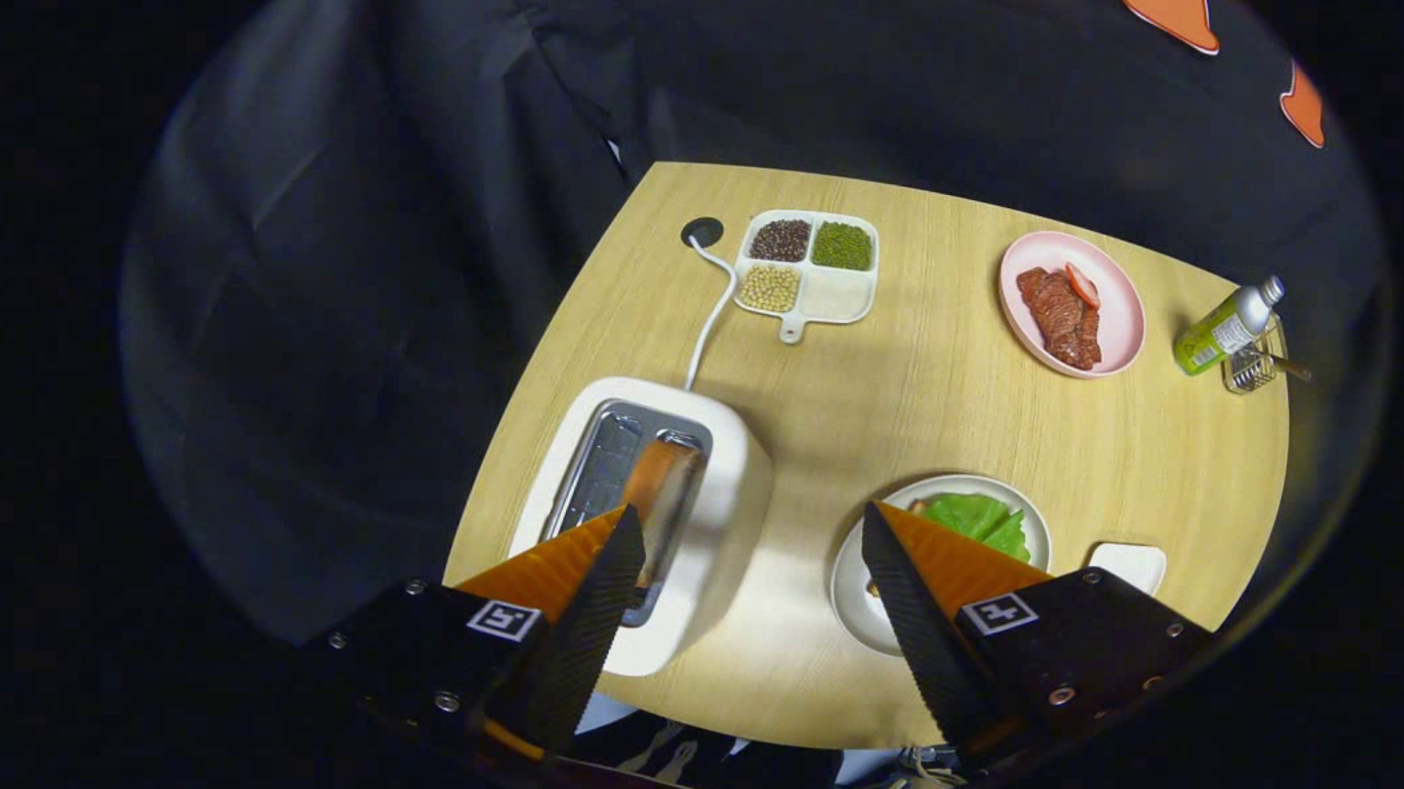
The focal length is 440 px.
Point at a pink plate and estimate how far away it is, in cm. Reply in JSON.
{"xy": [1121, 319], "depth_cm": 40.9}
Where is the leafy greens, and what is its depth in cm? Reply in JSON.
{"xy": [988, 522], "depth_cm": 31.4}
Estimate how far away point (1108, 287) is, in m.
0.436
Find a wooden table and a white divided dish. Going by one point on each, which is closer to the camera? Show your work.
Wooden table: pixel (914, 399), depth ≈ 41.3 cm
White divided dish: pixel (837, 299), depth ≈ 47.0 cm
Compare the depths: 41.3 < 47.0
Closer: wooden table
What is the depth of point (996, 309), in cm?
45.9
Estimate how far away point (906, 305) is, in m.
0.476
